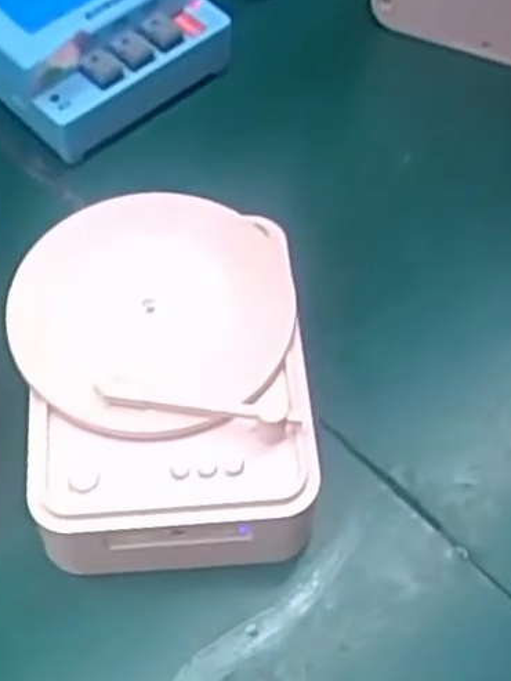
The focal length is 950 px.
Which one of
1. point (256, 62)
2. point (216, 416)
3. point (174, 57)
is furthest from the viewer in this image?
point (256, 62)

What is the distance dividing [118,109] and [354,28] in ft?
0.452

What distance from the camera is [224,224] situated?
1.196 feet

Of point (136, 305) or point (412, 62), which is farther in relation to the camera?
point (412, 62)

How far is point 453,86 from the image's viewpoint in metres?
0.491

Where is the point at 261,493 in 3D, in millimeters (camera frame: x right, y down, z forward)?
(2, 50, 309)

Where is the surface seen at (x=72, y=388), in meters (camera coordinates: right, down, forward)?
(-0.062, 0.016, 0.320)

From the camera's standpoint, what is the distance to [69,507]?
30.4 cm

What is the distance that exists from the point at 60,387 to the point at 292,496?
86 mm

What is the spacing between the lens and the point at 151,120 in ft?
1.496

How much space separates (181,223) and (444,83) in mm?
195

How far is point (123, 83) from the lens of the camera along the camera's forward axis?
43.1cm

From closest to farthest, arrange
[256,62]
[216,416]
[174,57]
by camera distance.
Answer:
[216,416] → [174,57] → [256,62]

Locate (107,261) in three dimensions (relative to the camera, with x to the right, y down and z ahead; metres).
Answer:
(-0.056, -0.029, 0.353)

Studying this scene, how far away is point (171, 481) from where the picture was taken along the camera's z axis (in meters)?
0.311

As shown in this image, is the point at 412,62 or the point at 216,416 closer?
the point at 216,416

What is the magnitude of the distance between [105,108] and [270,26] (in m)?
0.110

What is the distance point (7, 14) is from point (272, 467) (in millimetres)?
258

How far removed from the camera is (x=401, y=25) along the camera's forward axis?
0.486 m

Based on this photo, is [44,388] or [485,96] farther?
[485,96]

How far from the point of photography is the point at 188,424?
1.041ft

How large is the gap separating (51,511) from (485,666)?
0.162 meters

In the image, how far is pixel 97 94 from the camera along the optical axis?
42.6 cm
